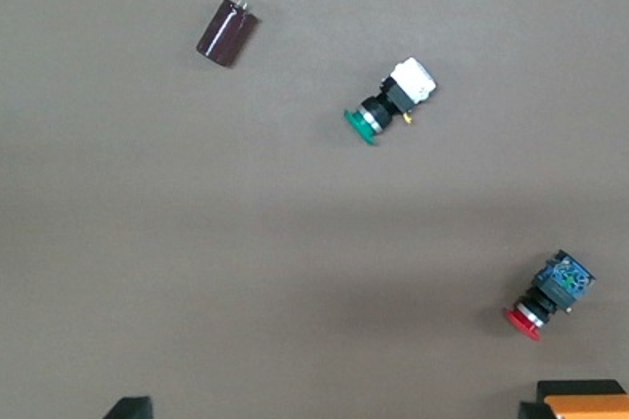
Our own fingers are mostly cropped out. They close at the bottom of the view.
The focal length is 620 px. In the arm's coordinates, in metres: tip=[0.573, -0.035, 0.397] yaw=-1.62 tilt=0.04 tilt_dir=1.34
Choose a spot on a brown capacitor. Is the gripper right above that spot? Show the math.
Brown capacitor: at (234, 23)
Spot straight below the gripper: (382, 207)
Error right in the image ≈ -0.122 m
Error up in the image ≈ 0.160 m
Image right, in the arm's axes = (cos(yaw), sin(yaw)) = (cos(-1.62), sin(-1.62)) = (-0.049, -0.999)
Image up, in the arm's axes = (-sin(yaw), cos(yaw)) = (0.999, -0.049)
Move = error right × image right + error up × image up = -0.122 × (-0.049, -0.999) + 0.160 × (0.999, -0.049) = (0.166, 0.114) m
New position = tip + move = (0.573, -0.035) + (0.166, 0.114) = (0.739, 0.079) m
Distance to move = √(0.166² + 0.114²) = 0.201 m
Lined up (within 0.02 m)? 0.201 ≥ 0.02, so no
